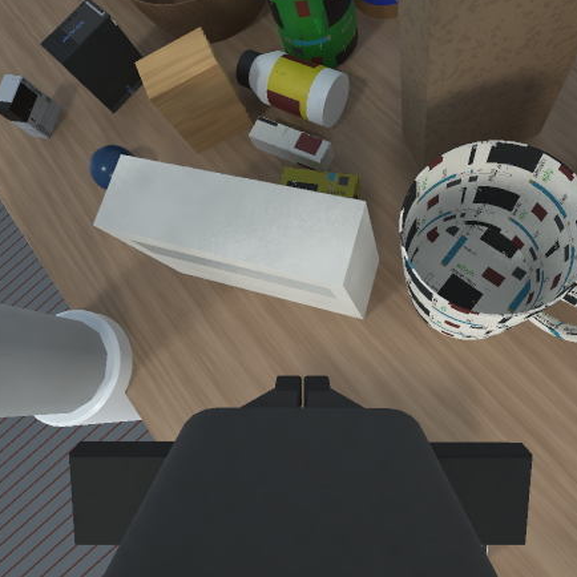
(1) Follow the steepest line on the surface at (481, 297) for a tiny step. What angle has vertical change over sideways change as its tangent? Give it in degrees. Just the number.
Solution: 0
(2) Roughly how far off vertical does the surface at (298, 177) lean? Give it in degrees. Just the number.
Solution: 90
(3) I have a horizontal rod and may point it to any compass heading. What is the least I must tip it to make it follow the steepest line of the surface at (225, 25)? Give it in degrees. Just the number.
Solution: 74
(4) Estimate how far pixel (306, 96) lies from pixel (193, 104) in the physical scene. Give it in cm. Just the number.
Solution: 9
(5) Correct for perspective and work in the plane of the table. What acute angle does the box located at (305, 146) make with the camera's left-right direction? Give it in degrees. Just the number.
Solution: 28
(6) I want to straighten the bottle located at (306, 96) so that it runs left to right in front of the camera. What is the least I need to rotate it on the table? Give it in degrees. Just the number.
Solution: 30
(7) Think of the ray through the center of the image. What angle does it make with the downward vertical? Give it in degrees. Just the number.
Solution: 19
